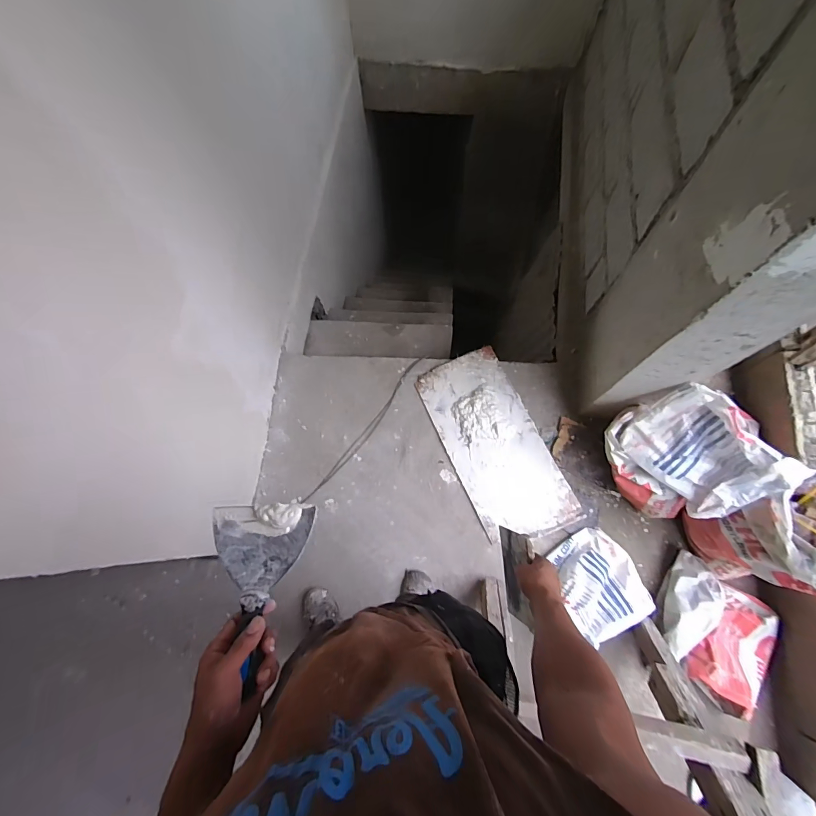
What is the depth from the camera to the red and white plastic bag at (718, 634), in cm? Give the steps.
Opposite edges: (657, 596), (767, 672)
True span parallel to the image plane ≈ 42.8 cm
Apparent span = √((767 - 657)² + (672 - 596)²) = 134 px
Focal length ≈ 380 px
Distance from the camera = focal length × true span / apparent span = 380 × 42.8 / 134 = 121.4 cm
